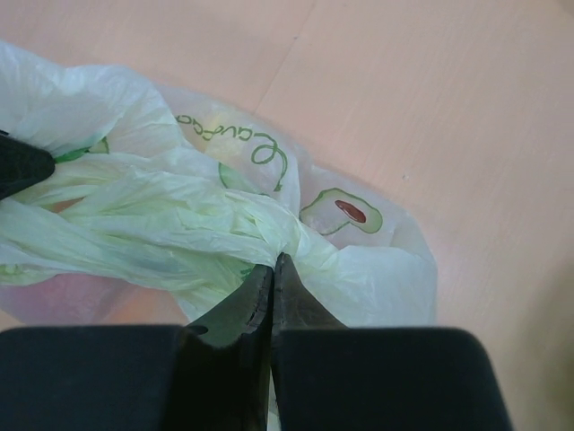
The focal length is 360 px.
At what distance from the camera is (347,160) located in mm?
297

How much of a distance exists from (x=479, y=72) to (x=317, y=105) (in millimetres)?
145

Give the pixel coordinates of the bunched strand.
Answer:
(180, 225)

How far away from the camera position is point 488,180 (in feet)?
0.975

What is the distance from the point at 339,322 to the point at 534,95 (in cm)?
32.8

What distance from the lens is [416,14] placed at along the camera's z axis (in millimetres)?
307

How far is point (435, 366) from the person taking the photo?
3.2cm

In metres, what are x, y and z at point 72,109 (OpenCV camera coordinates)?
(-0.116, -0.058, 0.188)

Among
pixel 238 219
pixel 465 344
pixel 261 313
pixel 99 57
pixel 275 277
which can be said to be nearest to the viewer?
pixel 465 344

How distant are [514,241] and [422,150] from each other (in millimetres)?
108

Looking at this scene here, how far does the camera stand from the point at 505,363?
28.7 centimetres

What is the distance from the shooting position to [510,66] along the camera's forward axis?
0.305 m

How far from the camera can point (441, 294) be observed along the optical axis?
0.290 meters

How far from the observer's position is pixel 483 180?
0.975 ft

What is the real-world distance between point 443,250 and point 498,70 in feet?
0.540

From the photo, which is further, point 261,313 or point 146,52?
point 146,52

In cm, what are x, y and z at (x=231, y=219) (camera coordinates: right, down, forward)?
(-2.3, 0.1, 14.6)

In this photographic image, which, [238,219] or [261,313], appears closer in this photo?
[261,313]
